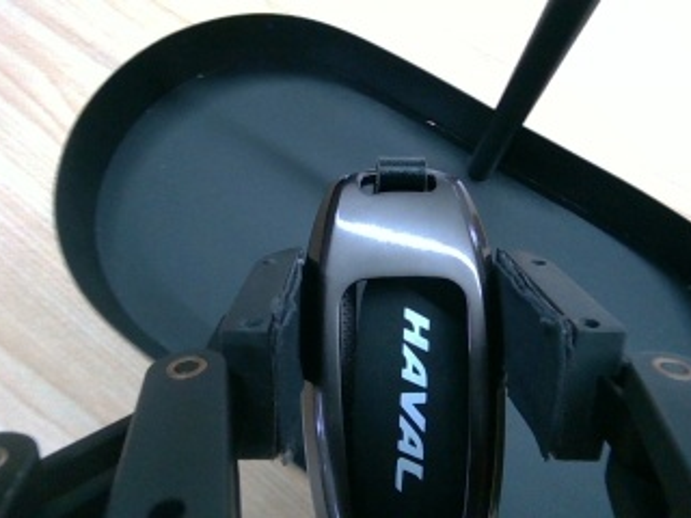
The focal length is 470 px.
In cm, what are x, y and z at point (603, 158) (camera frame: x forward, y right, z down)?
(21.8, 12.2, -4.8)

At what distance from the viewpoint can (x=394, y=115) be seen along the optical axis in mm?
224

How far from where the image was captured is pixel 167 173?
21.7 cm

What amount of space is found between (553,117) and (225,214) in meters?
0.163

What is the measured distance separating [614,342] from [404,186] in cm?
5.1

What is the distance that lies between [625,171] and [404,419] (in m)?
0.192

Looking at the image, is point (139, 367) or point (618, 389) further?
point (139, 367)

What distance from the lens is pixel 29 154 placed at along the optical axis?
0.222 m

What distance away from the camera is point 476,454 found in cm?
8.3

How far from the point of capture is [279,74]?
23.1 cm

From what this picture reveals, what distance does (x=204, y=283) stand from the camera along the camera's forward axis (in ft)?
0.664

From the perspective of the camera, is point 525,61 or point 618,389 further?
point 525,61

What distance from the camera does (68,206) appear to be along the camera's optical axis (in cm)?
19.2

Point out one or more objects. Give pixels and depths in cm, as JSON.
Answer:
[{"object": "black oval tray", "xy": [163, 173], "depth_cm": 21.7}, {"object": "glossy dark car key fob", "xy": [400, 324], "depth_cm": 8.6}, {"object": "thin black post", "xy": [530, 87], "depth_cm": 15.1}]

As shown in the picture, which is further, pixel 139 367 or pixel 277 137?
pixel 277 137

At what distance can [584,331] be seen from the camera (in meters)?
0.065

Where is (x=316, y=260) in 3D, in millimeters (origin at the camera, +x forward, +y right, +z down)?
(92, -6, 0)

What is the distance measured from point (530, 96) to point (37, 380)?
21.7 centimetres
